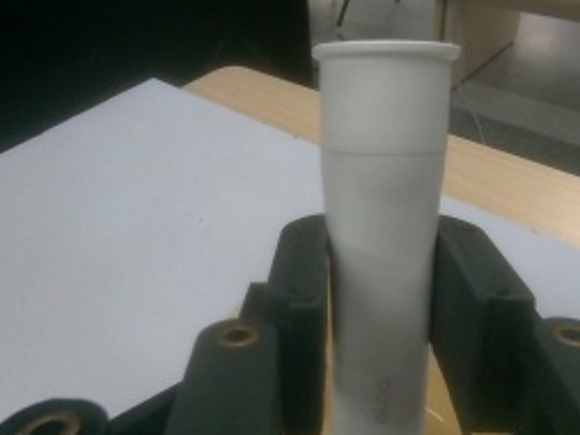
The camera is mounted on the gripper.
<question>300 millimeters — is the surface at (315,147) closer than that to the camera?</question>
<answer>no</answer>
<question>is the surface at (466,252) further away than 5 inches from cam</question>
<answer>no</answer>
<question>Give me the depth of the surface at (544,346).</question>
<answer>Its depth is about 6.2 centimeters.</answer>
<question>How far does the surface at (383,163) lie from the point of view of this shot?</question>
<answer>It's about 7.3 centimeters away.</answer>
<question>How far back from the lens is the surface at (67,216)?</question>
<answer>It's 36.7 centimeters away.</answer>
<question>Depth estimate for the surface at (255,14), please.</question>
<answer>112.1 centimeters.</answer>
